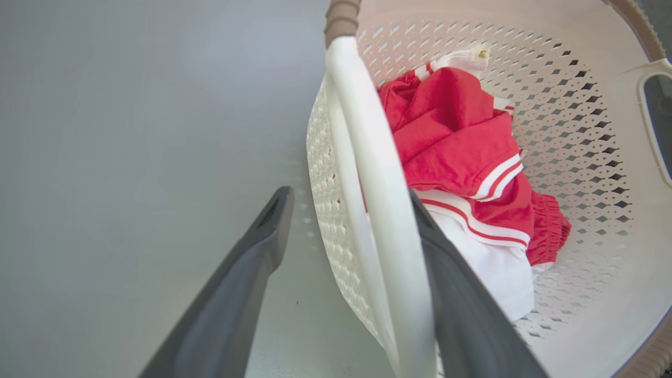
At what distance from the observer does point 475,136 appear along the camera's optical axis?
0.556ft

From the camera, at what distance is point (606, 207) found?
205 millimetres

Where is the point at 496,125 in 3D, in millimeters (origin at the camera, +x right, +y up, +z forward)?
(112, 38, 174)

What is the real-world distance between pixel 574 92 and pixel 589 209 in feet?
0.34

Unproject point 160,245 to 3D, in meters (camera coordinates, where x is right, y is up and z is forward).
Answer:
(-0.145, -0.055, 0.209)

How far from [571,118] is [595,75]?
0.123 feet

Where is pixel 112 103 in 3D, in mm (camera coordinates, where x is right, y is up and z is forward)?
(-202, 70, 223)

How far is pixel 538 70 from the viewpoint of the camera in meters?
0.22

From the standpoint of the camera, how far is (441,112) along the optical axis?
0.621 ft

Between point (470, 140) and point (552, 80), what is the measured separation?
0.13 meters

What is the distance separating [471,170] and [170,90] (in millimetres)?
261

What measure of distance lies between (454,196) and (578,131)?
0.495 ft

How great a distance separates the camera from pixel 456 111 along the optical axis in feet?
0.59

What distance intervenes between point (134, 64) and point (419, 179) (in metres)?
0.27

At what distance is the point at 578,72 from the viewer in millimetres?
202

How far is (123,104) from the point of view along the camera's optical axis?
0.738 ft

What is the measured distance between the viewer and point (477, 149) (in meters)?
0.17

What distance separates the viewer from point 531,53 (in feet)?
0.69
